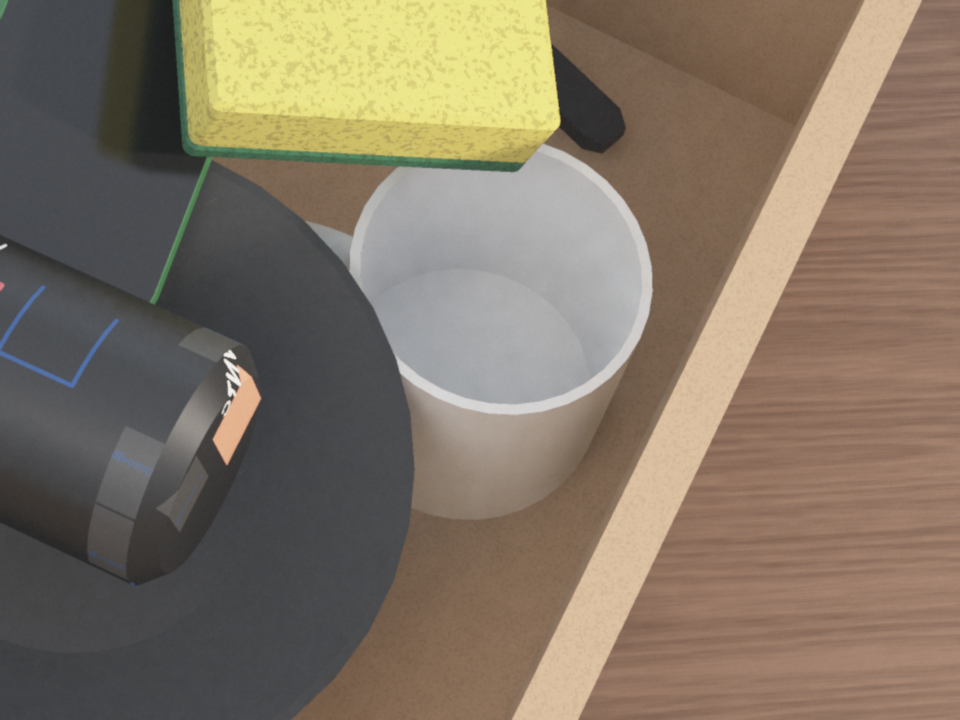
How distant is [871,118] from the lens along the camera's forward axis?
856 millimetres

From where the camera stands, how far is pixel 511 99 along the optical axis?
0.674 m

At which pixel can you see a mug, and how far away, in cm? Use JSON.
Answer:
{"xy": [501, 320], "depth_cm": 80.2}

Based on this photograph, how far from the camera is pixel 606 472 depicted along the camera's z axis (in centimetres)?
79.1

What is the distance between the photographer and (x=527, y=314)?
80.4cm

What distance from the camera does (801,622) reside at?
0.783m

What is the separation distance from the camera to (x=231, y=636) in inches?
26.70

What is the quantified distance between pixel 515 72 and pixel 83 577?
18.1 cm

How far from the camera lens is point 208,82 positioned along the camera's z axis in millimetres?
646

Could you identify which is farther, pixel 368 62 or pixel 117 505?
pixel 368 62

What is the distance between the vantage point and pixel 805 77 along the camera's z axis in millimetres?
820

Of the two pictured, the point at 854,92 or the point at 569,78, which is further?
the point at 569,78

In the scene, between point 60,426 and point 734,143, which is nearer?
point 60,426

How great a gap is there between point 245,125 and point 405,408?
9.4cm

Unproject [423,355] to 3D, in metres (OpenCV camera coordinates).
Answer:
(-0.018, -0.001, 0.794)

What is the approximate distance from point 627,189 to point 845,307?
0.082 metres

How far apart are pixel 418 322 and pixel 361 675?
11.7 cm

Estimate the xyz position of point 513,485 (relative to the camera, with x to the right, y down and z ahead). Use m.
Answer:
(0.010, 0.038, 0.754)
